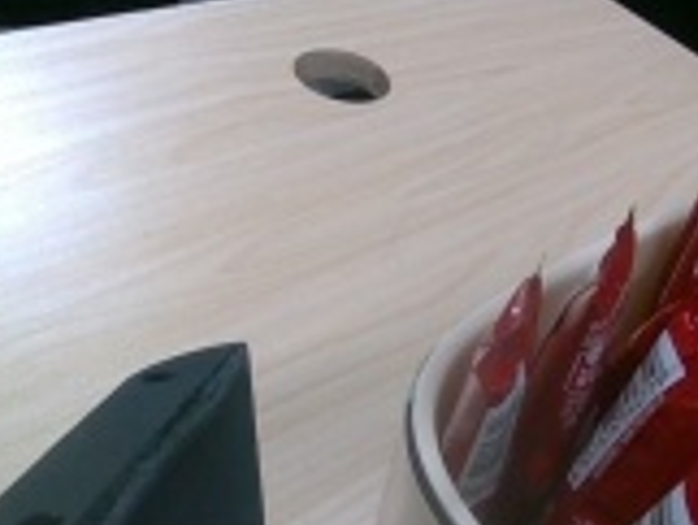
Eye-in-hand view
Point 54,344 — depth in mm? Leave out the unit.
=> 331
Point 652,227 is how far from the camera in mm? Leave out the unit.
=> 202
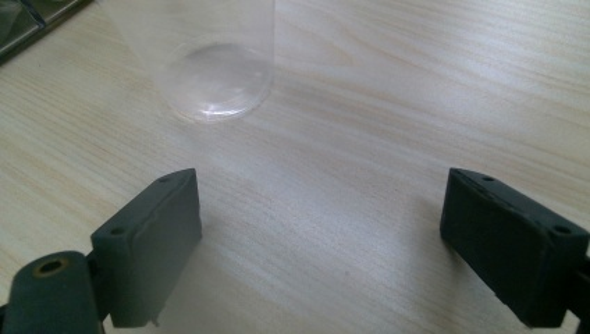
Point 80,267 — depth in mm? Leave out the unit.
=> 54
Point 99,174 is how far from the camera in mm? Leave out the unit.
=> 115
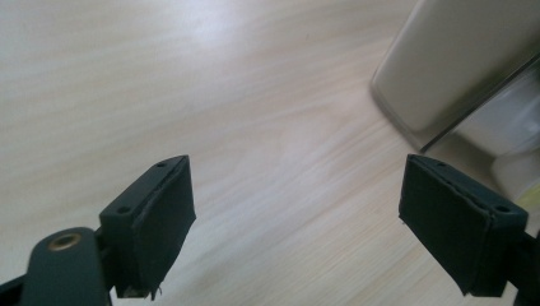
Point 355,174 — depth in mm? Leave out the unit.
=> 186
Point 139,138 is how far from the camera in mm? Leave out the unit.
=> 175
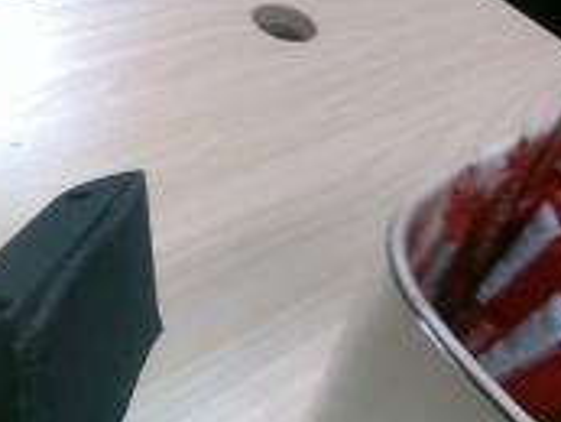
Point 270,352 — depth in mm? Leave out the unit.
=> 316
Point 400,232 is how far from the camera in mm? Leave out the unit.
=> 187
